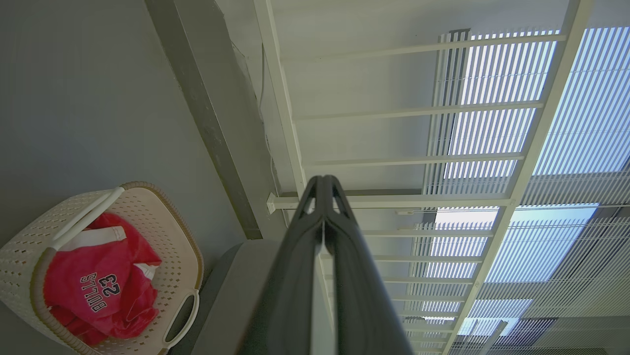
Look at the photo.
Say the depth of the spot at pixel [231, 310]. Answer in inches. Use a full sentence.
In camera coordinates, the spot at pixel [231, 310] has a depth of 23.3 in.
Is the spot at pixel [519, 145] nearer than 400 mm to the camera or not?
no
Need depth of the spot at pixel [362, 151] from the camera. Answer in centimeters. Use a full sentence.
Relative to the camera, the spot at pixel [362, 151] sits at a depth of 113.2 cm.
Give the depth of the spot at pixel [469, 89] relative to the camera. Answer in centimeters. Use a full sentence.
Measured from the camera, the spot at pixel [469, 89] is 83.1 cm away.
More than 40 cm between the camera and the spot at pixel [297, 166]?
yes
